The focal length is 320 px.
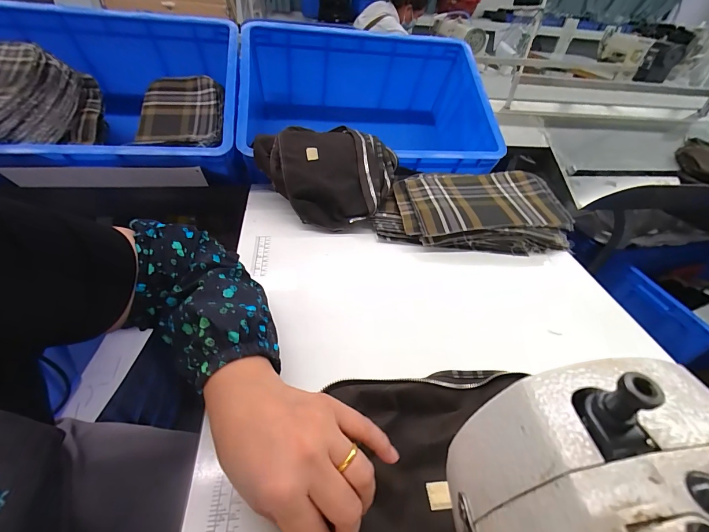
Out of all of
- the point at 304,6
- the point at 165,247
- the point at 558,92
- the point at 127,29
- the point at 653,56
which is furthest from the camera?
the point at 304,6

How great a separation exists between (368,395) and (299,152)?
39.9 centimetres

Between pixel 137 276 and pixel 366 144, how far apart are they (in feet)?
1.373

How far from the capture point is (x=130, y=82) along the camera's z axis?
690mm

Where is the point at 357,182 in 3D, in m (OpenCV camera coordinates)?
(0.005, -0.141, 0.542)

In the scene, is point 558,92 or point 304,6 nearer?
point 558,92

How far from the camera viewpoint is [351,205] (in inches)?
21.01

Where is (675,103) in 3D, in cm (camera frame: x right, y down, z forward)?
(109.5, -55.5, 109.2)

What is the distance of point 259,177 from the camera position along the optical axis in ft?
1.944

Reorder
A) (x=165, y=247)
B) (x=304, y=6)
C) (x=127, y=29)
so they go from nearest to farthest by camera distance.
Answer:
(x=165, y=247)
(x=127, y=29)
(x=304, y=6)

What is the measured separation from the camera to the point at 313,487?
0.640ft

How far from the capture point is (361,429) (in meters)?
0.232

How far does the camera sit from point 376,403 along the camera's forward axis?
0.962ft

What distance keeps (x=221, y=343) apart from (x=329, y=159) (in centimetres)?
37.4

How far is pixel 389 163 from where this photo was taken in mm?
567

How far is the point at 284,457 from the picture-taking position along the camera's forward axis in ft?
0.649

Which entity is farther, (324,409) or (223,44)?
(223,44)

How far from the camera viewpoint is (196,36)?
25.83 inches

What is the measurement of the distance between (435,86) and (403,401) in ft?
2.841

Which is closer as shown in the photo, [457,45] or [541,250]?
[541,250]

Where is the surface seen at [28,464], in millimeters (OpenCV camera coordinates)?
(-238, 145, 233)

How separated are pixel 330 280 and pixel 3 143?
1.751 ft

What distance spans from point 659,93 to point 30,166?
67.70 inches
